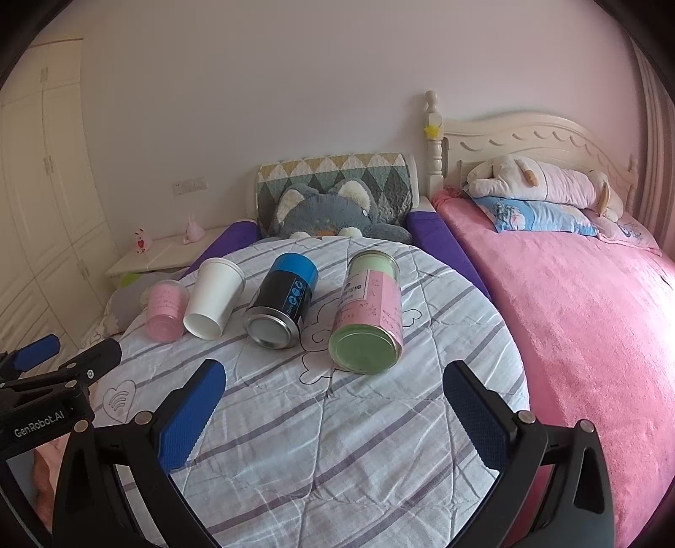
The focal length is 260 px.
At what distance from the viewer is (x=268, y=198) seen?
41.31 inches

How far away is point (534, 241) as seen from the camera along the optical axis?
2.291ft

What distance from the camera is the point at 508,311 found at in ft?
1.660

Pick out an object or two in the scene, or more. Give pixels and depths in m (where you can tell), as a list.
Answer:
- pink bed [591,329]
- white paper cup [215,297]: 0.295 m
- pink plastic cup [166,310]: 0.281 m

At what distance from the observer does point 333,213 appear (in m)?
0.914

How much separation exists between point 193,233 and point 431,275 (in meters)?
1.271

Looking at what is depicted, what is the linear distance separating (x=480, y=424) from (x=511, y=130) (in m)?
1.383

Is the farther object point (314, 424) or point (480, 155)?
point (480, 155)

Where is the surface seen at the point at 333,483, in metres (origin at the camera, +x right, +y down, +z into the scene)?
(0.000, 0.144, 0.154)

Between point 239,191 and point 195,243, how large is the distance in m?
0.357

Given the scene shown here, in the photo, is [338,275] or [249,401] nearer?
[249,401]

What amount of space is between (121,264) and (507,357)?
5.978 feet

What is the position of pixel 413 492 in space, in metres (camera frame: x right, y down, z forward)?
(0.058, 0.146, 0.138)

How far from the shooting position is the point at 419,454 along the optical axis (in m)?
0.163

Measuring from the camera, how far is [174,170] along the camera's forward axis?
118.1 cm

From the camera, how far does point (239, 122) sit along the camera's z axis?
102.8 cm

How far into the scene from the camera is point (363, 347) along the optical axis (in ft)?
0.718

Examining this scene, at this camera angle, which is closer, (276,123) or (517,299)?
(517,299)
